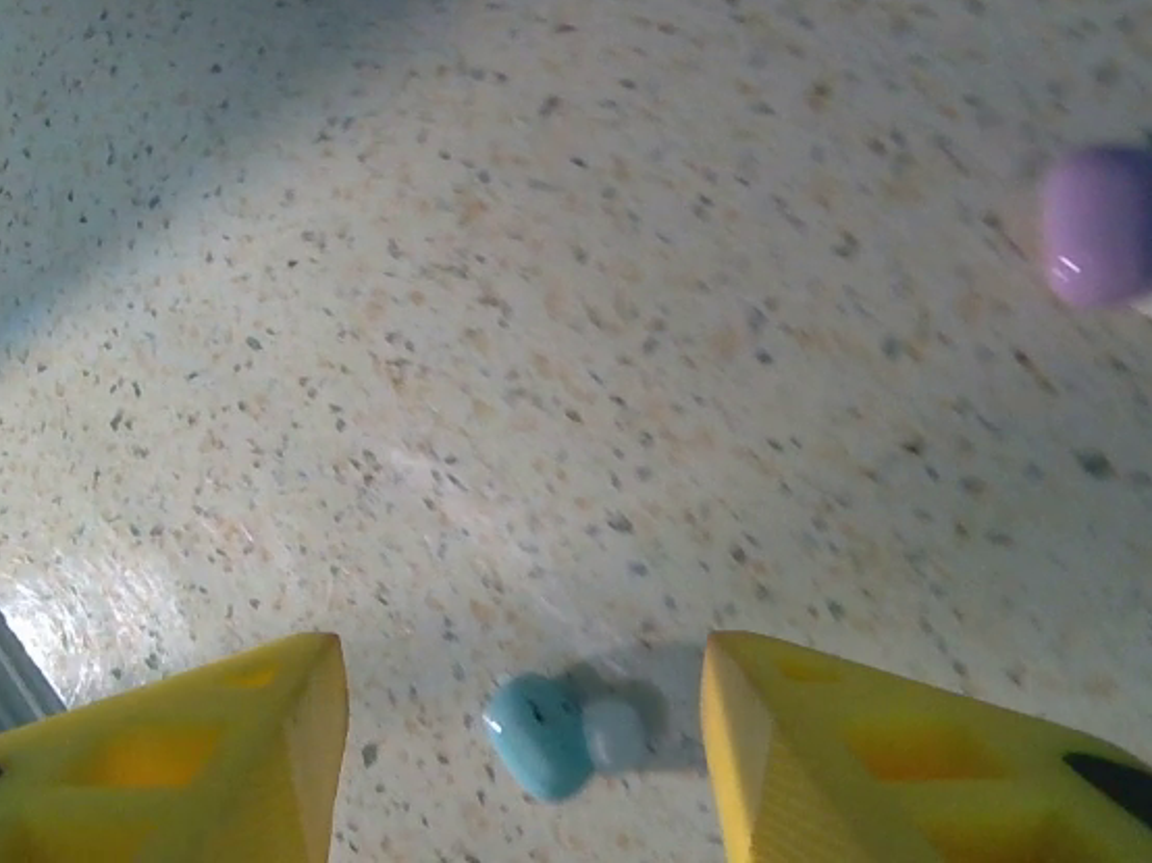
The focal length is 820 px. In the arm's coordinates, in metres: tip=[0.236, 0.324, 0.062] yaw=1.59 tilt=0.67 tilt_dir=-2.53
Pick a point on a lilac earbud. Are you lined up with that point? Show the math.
Lilac earbud: at (1101, 223)
Where the gripper would land if lowered vertically: (642, 593)
Offset right in the picture ≈ 0.066 m
Offset up in the picture ≈ 0.053 m
Picture right, in the arm's axes = (cos(yaw), sin(yaw)) = (cos(1.59), sin(1.59)) = (-0.019, 1.000)
Picture up, in the arm's axes = (-sin(yaw), cos(yaw)) = (-1.000, -0.019)
Move = offset right × picture right + offset up × picture up = 0.066 × (-0.019, 1.000) + 0.053 × (-1.000, -0.019) = (-0.054, 0.065) m
New position = tip + move = (0.236, 0.324) + (-0.054, 0.065) = (0.182, 0.389) m
Distance to move = √((-0.054)² + 0.065²) = 0.085 m
Lined up (within 0.02 m)? 0.085 ≥ 0.02, so no
